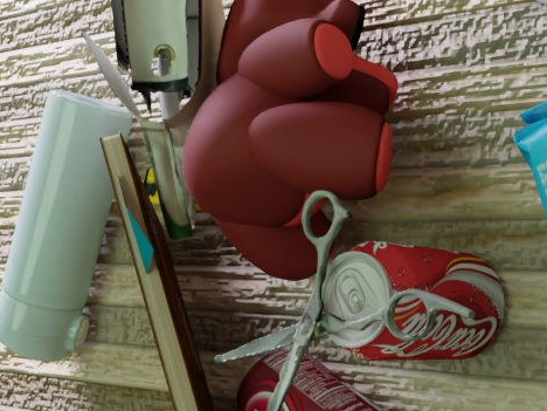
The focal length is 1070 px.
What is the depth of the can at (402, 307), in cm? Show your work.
Edge pixels: (322, 298), (505, 298)
Real span ≈ 10.3 cm
Apparent span = 505 - 322 = 183 px
Depth = focal length × real span / apparent span = 1070 × 10.3 / 183 = 60.2 cm
